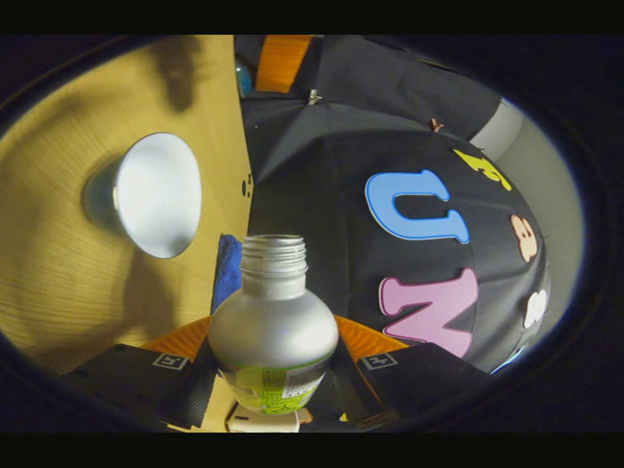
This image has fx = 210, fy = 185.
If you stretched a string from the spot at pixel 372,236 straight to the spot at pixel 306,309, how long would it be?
It comes to 46.5 cm.
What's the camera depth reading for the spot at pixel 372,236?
It's 53.1 cm away.
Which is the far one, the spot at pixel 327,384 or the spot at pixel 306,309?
The spot at pixel 327,384 is more distant.
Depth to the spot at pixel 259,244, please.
It's 9.1 cm away.
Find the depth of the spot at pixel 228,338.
The camera is 8.0 cm from the spot at pixel 228,338.
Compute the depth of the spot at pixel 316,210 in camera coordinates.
Around 63.2 cm.
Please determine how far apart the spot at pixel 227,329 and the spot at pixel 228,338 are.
roughly 0.5 cm
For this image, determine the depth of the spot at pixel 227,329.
The spot at pixel 227,329 sits about 8.3 cm away.
